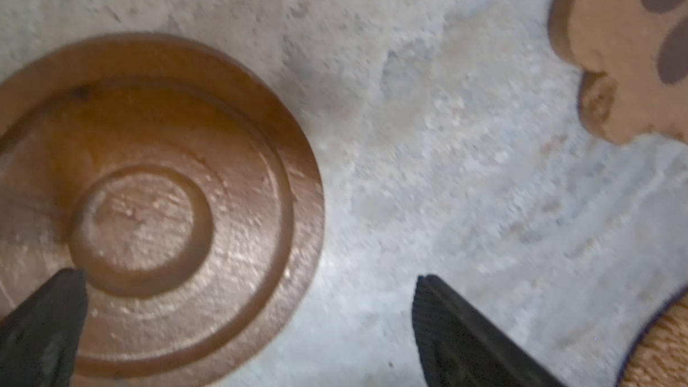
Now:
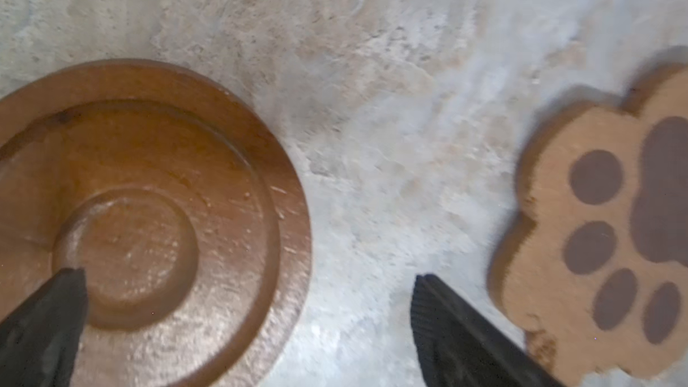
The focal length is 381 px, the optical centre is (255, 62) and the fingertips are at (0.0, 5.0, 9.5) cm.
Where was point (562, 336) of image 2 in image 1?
[623, 82]
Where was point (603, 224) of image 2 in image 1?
out of view
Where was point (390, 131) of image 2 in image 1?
out of view
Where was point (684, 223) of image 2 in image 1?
out of view
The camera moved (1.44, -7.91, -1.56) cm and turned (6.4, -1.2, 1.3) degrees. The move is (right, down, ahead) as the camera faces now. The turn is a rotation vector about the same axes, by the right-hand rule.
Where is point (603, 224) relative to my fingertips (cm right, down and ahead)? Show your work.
In image 1: out of view, so can't triangulate
Estimated depth ≈ 14.2 cm
Right of the camera ≈ 13.1 cm
Down from the camera ≈ 5.6 cm
From the fingertips = (right, down, depth) − fingertips = (13.1, 5.6, 14.2) − (0.0, 5.0, 9.5) = (13.1, 0.6, 4.7) cm
Would the fingertips close on that exact spot? no
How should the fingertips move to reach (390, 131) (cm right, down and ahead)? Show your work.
In image 1: out of view, so can't triangulate
Estimated depth ≈ 12.8 cm
Right of the camera = (x − centre x) × depth / focal length = (390 − 255) × 12.8 / 381 = 4.5 cm
Down from the camera = (y − centre y) × depth / focal length = (131 − 62) × 12.8 / 381 = 2.3 cm
From the fingertips = (right, down, depth) − fingertips = (4.5, 2.3, 12.8) − (0.0, 5.0, 9.5) = (4.5, -2.7, 3.3) cm
Would the fingertips close on that exact spot? no
